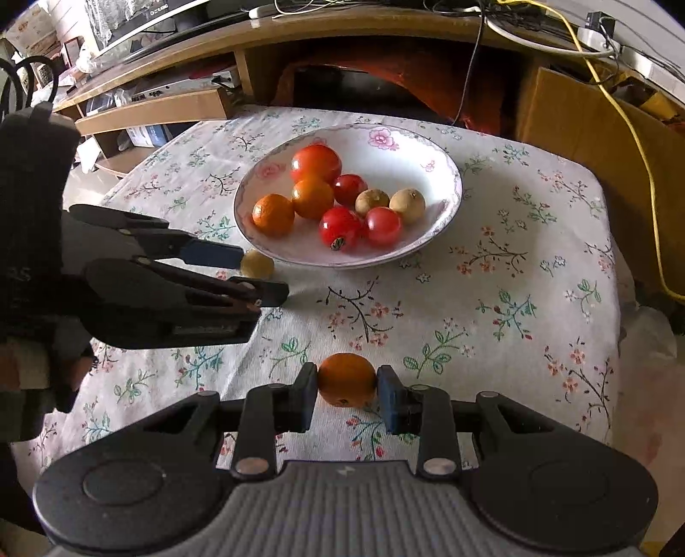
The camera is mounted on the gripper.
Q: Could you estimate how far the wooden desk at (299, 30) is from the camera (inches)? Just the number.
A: 11
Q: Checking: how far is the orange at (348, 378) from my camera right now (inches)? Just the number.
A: 5
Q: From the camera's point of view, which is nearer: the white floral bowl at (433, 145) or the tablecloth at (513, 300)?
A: tablecloth
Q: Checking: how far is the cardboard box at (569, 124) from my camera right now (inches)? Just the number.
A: 10
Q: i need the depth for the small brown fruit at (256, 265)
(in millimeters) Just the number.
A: 225
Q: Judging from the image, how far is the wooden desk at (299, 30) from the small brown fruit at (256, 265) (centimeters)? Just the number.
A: 32
